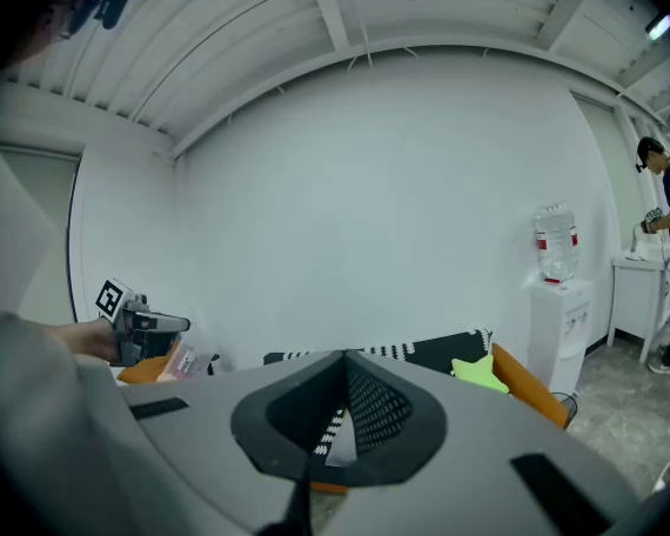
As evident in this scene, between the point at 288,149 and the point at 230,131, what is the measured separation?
85.3cm

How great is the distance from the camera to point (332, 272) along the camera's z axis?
3.733 feet

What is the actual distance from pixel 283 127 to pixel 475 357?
2.12 metres

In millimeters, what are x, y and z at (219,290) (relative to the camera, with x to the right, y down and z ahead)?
(-1048, 207, 1468)

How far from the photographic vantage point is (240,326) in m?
1.41

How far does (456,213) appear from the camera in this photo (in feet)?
2.90

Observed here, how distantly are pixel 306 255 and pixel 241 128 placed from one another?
1.44 metres

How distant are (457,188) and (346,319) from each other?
107.5 centimetres

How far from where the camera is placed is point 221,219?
1421 millimetres

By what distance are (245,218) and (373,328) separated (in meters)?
1.27

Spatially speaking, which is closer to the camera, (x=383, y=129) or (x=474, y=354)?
(x=474, y=354)

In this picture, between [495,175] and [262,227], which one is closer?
[495,175]

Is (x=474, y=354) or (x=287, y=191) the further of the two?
(x=287, y=191)

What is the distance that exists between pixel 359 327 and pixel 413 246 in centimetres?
60.8

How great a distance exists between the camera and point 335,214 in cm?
110.9

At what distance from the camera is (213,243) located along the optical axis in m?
1.46

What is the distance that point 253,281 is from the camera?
1336mm

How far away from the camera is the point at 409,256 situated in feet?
3.24

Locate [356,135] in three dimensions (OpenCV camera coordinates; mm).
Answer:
(134, -895, 1031)

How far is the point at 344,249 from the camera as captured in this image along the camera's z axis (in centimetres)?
110.3

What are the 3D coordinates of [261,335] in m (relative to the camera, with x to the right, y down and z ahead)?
(-0.597, 0.544, 1.348)
